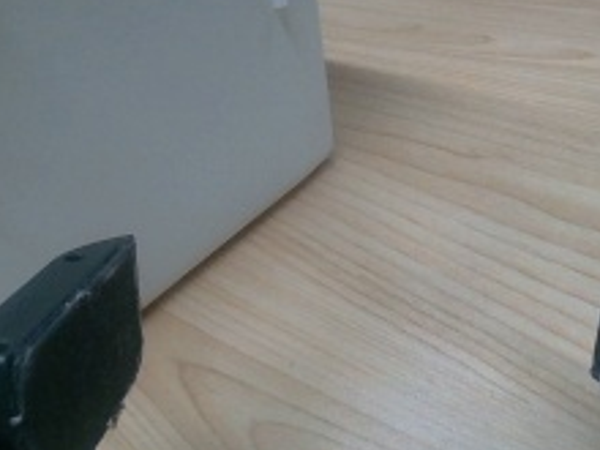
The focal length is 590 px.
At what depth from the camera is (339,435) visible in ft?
0.46

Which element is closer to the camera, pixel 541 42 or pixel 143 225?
pixel 143 225

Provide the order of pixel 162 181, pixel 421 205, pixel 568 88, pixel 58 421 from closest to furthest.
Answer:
pixel 58 421 → pixel 162 181 → pixel 421 205 → pixel 568 88

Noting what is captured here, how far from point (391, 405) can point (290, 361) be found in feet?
0.10

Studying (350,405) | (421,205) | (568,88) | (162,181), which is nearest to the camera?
(350,405)

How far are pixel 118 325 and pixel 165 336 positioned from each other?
8.7 cm

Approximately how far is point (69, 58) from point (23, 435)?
94 mm

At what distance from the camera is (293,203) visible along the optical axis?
215 millimetres

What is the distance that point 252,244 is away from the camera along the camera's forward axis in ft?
0.66

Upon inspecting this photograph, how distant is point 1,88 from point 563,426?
14.3cm

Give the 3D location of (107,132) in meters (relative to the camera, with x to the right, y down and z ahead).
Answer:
(-0.048, -0.023, 0.148)

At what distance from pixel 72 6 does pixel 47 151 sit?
3.2cm

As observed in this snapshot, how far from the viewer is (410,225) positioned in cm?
19.4

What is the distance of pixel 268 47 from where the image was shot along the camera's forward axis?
0.18 metres

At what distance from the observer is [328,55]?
308 millimetres

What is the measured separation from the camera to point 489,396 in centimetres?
14.0

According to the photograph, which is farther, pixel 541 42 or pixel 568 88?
pixel 541 42

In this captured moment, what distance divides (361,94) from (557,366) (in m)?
0.16

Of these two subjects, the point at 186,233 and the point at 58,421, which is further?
the point at 186,233

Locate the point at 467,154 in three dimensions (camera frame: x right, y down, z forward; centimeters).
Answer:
(6.2, -2.6, 22.0)

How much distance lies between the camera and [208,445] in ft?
0.47

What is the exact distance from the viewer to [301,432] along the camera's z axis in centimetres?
14.1

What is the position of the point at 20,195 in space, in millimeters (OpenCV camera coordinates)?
(-64, -7, 136)
